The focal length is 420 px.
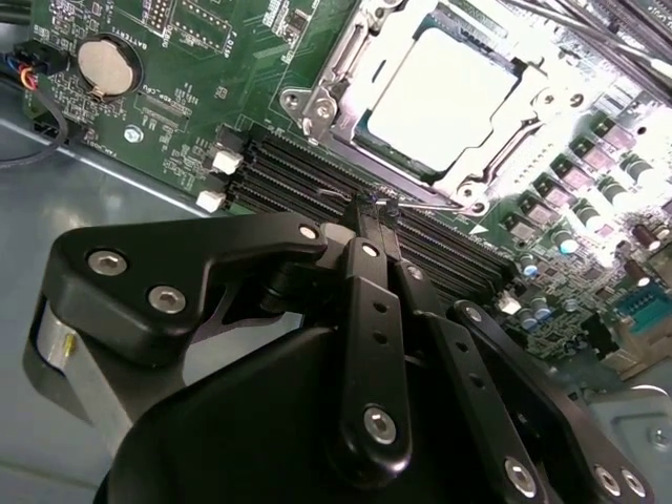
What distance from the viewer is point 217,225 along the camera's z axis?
97 millimetres

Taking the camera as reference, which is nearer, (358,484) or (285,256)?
(358,484)

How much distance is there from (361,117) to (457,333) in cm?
9.7

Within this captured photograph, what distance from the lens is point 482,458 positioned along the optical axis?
0.065 meters

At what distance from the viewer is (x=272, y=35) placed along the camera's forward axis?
0.150 meters

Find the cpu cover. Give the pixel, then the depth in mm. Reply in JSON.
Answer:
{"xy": [337, 77], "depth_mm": 152}

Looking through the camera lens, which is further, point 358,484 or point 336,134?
point 336,134

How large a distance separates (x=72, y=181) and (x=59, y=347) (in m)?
0.117

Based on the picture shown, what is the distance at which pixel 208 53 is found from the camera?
154 millimetres

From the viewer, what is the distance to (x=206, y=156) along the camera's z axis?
180mm

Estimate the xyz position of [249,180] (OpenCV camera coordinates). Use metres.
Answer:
(-0.036, -0.030, 0.178)

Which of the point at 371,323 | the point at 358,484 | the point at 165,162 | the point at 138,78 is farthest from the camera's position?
the point at 165,162

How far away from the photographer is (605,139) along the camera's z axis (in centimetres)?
16.0

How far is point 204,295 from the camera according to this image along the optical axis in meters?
0.077

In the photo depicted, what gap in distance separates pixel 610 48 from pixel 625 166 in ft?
0.169

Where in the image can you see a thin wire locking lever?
(446, 206)

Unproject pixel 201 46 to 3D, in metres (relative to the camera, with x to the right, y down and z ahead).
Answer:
(-0.049, -0.075, 0.153)

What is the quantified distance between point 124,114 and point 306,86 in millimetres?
77

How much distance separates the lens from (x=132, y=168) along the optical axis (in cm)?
18.7
